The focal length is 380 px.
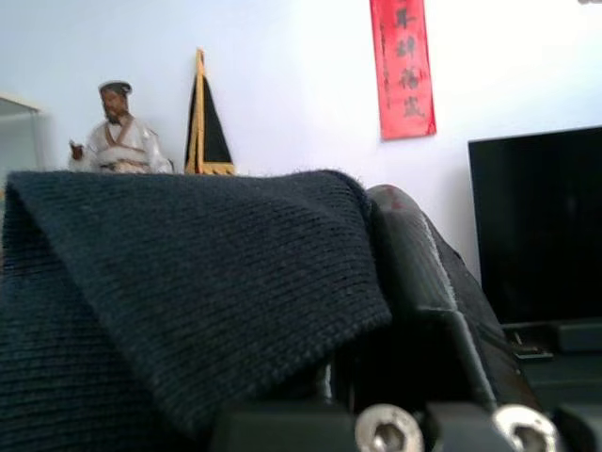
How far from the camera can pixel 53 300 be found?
0.220ft

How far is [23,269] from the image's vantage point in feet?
0.218

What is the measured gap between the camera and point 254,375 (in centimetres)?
6.8

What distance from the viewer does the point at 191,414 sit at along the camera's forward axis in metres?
0.063

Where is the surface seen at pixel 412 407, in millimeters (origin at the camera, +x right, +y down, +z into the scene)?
(25, 43, 84)

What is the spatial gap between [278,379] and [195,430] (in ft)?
0.054

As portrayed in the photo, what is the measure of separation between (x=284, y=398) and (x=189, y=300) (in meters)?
0.025

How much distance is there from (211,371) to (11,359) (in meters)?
0.034

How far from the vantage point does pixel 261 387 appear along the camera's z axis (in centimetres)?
6.7

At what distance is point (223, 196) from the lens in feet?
0.205

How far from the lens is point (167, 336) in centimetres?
6.7

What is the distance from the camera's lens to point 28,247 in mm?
65

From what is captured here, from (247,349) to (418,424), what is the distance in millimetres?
32

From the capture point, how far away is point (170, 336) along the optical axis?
0.067m

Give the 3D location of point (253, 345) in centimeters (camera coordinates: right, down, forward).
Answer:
(-0.9, 2.4, 7.0)

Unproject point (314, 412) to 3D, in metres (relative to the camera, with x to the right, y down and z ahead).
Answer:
(0.002, 0.030, 0.057)

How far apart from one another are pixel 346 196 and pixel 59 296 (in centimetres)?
5.6

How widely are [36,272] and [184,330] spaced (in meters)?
0.028
